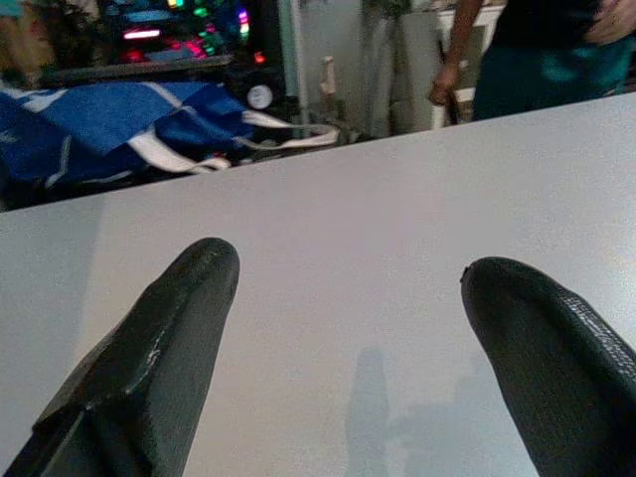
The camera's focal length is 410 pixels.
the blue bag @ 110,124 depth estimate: 0.578m.
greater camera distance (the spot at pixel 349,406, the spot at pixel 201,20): The spot at pixel 201,20.
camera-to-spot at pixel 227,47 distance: 1.061m.
